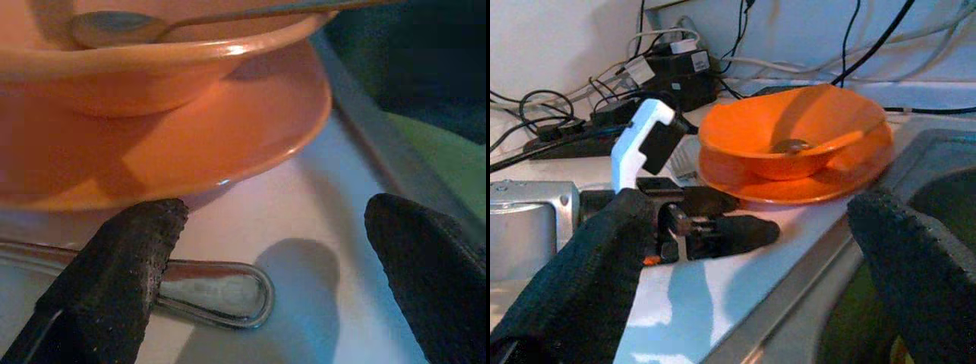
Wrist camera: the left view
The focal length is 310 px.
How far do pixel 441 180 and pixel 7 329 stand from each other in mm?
179

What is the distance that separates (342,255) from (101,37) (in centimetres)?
15.2

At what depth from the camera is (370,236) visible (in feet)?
0.325

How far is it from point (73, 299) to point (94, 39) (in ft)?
0.455

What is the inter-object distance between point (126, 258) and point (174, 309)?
0.133 feet

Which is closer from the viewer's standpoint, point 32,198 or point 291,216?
point 32,198

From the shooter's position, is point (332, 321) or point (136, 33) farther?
point (136, 33)

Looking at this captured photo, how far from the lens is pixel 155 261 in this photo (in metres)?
0.080

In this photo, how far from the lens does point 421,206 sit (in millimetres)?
83

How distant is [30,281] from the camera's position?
0.326 ft

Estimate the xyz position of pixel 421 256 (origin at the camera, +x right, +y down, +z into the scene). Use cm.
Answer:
(4.3, 1.8, 7.4)

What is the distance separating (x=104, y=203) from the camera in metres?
0.095

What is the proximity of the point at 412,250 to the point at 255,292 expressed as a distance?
2.05 inches

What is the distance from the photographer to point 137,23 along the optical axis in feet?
0.521

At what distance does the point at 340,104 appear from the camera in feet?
0.561

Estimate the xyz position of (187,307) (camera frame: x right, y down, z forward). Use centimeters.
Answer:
(-1.9, 4.1, 10.1)

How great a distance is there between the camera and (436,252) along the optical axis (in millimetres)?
69

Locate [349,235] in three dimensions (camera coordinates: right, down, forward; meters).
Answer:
(0.042, 0.021, 0.124)

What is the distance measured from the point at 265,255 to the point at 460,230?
0.208 ft

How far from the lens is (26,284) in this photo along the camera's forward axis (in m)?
0.099

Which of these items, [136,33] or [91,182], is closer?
[91,182]
